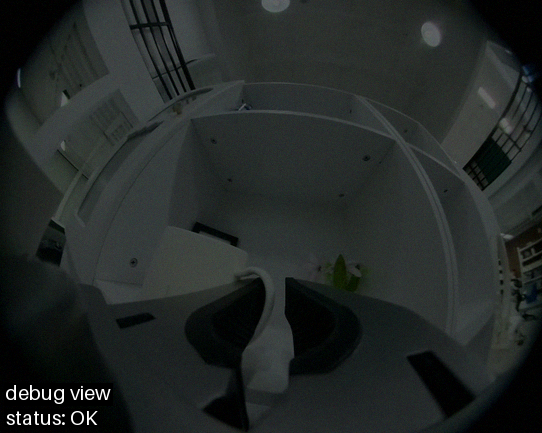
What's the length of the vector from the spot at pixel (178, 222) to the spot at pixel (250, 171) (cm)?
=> approx. 20.1 centimeters
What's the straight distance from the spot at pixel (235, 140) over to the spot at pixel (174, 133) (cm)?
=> approx. 11.8 centimeters
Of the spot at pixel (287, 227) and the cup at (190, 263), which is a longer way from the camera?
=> the spot at pixel (287, 227)
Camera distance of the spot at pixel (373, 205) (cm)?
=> approx. 22.0 centimeters
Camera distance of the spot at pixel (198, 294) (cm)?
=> approx. 7.1 centimeters
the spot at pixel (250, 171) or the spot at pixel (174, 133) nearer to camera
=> the spot at pixel (174, 133)
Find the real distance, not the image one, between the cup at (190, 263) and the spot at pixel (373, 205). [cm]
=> approx. 30.7 centimeters
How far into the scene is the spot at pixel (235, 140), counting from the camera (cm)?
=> approx. 23.4 centimeters
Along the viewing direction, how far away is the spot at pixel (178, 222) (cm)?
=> approx. 22.5 centimeters
